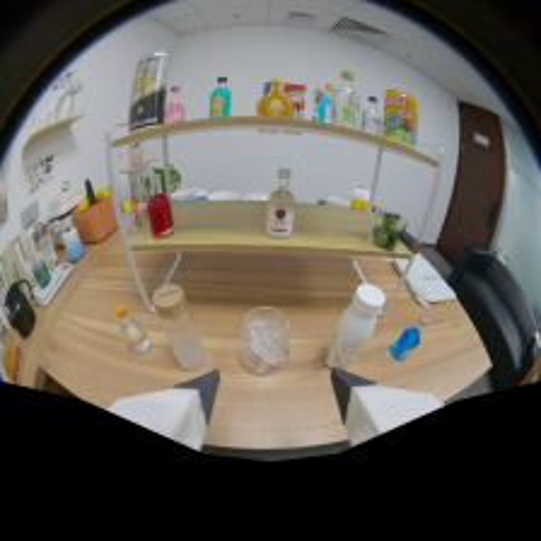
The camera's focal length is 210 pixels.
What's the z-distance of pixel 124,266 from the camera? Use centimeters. 48.6
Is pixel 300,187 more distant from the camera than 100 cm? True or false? True
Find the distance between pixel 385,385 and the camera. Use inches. 10.8
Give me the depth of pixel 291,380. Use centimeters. 28.9
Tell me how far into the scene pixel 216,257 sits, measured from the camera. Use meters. 0.544
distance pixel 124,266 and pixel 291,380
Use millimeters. 513
